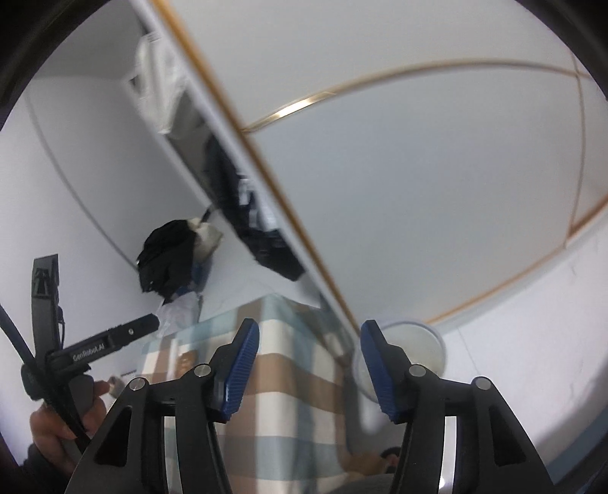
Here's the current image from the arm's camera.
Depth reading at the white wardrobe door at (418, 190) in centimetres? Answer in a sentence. The camera is separated from the white wardrobe door at (418, 190) by 30.0 centimetres.
